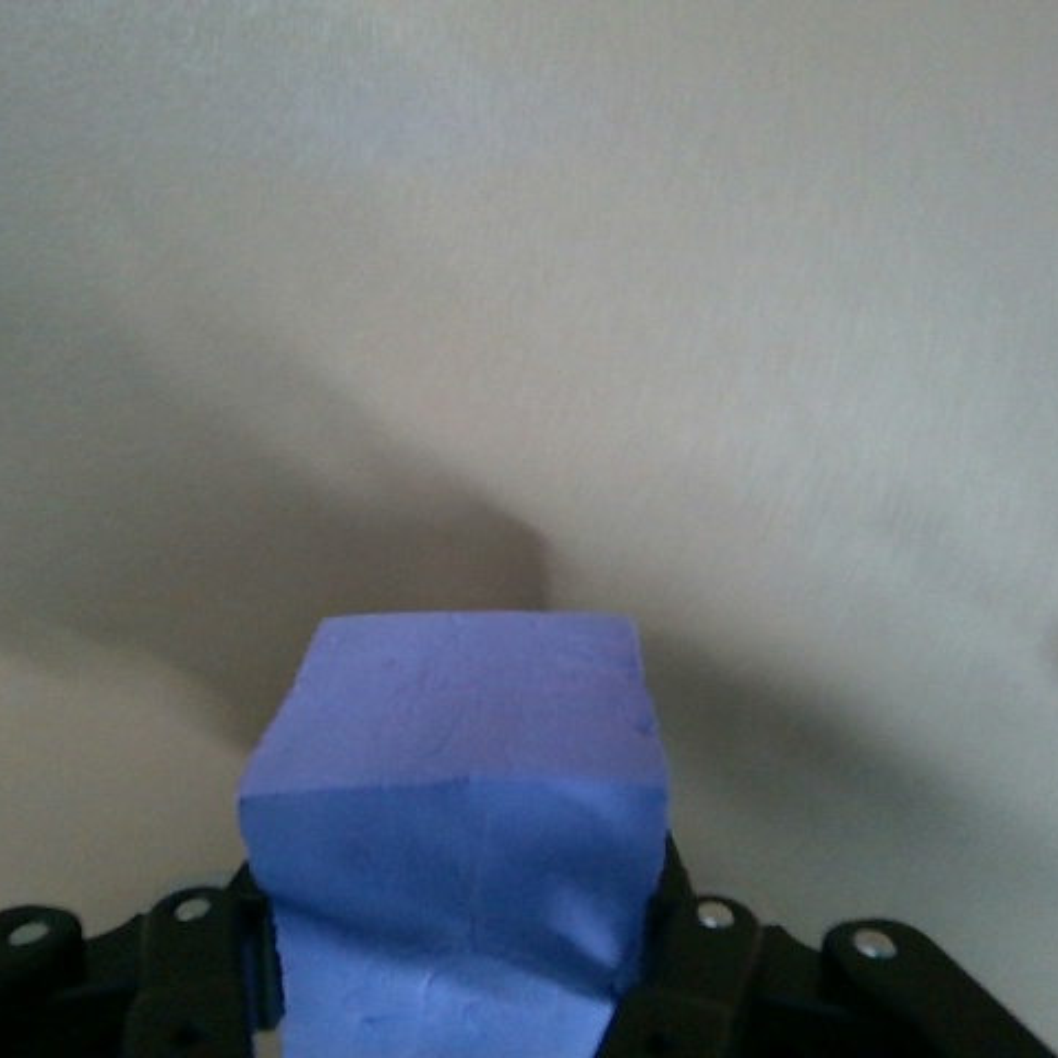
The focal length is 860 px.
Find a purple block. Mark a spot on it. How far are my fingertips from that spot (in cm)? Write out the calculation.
Where the fingertips would meet: pixel (475, 861), depth ≈ 16.4 cm
Purple block: pixel (457, 787), depth ≈ 11.8 cm
Forward = object depth − fingertip depth = 11.8 − 16.4 = -4.6 cm
Right of the fingertips ≈ 0.0 cm
Down from the fingertips ≈ -2.8 cm
Distance = √(forward² + right² + down²) = √((-4.6)² + 0.0² + (-2.8)²) = 5.4 cm
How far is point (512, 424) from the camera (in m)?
0.19
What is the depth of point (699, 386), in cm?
18.4
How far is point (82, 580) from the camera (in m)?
0.19
